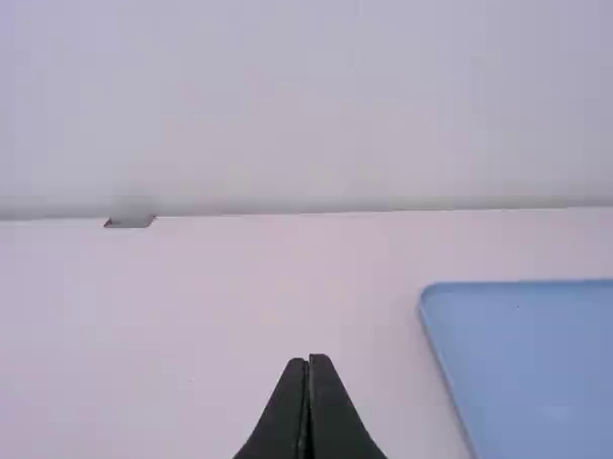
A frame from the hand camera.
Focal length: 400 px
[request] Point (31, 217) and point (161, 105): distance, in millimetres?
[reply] Somewhere around 281 mm.
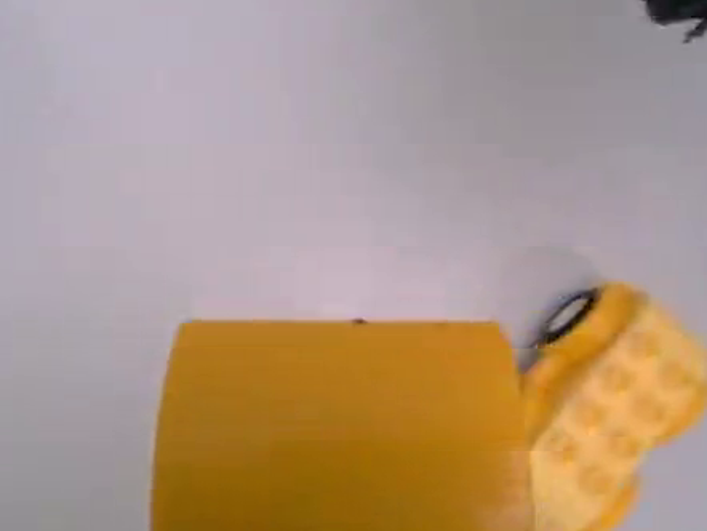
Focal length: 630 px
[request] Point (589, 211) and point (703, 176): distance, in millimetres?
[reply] Somewhere around 57 mm.
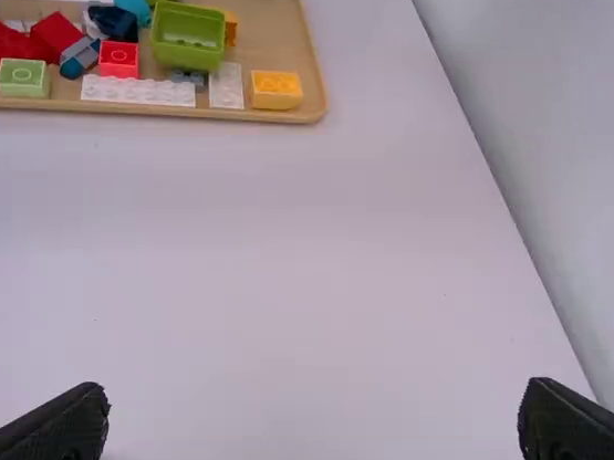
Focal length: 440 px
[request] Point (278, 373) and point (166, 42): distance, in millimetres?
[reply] Somewhere around 320 mm.
